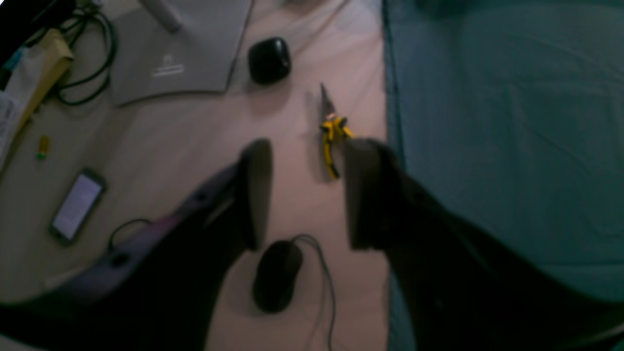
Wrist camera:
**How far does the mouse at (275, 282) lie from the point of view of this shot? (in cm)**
37.4 cm.

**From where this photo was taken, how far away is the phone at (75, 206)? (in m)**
0.538 m.

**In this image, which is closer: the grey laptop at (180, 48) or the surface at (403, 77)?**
The surface at (403, 77).

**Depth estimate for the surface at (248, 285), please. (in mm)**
416 mm.

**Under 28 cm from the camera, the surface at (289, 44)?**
No.

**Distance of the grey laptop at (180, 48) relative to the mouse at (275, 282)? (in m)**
0.491 m.

